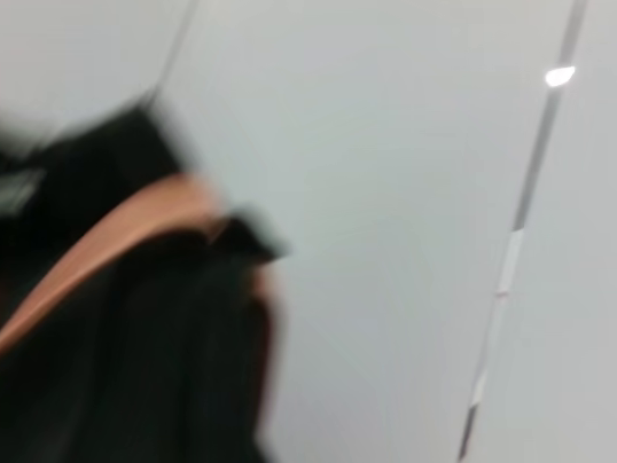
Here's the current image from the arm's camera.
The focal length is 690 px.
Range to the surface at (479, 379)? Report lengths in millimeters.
522 mm
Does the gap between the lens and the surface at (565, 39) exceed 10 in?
yes
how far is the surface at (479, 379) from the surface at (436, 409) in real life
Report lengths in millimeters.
41 mm
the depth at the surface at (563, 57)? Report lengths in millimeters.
583 mm
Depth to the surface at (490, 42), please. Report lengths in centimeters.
61.3 cm
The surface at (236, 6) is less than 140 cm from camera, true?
yes
